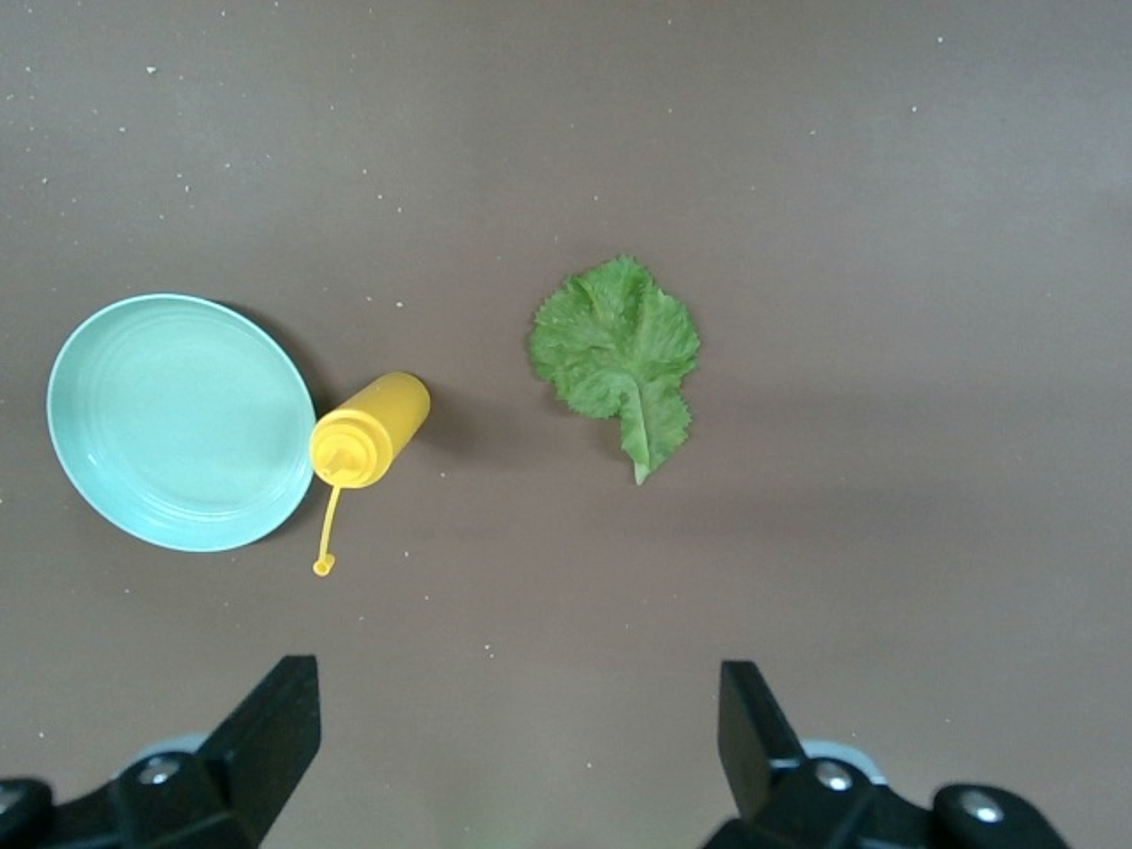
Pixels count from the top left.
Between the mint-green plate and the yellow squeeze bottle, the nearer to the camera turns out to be the yellow squeeze bottle.
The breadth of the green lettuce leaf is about 14.3 cm.
